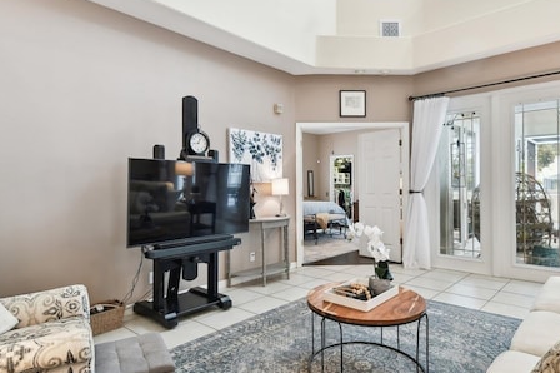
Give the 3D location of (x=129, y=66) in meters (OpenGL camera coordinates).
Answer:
(-1.48, 1.18, -3.59)

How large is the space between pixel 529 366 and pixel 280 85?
443 cm

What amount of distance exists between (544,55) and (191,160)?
424cm

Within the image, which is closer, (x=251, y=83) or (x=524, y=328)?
(x=524, y=328)

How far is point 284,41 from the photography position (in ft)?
14.6

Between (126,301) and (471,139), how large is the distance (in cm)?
466

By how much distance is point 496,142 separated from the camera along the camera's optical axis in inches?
178

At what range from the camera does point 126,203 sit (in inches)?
134

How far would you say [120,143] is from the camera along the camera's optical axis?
353 cm

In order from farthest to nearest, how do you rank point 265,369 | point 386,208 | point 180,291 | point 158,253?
point 386,208
point 180,291
point 158,253
point 265,369

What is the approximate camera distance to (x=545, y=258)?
4233 mm

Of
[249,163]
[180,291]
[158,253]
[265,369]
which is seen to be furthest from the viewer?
[249,163]

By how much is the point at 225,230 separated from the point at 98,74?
76.3 inches

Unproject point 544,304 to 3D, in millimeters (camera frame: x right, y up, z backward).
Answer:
(1725, -770, -2241)

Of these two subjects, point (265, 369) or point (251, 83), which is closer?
point (265, 369)

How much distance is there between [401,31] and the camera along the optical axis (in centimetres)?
501

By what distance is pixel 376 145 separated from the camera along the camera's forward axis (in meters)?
5.79

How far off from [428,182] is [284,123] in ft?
7.42

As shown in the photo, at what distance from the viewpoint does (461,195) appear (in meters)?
4.88

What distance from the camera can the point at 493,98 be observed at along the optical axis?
4.53 metres

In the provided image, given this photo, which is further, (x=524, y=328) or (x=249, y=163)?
(x=249, y=163)

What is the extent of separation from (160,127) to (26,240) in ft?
5.17

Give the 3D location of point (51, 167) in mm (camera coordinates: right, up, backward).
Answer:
(-1933, 163, -3119)
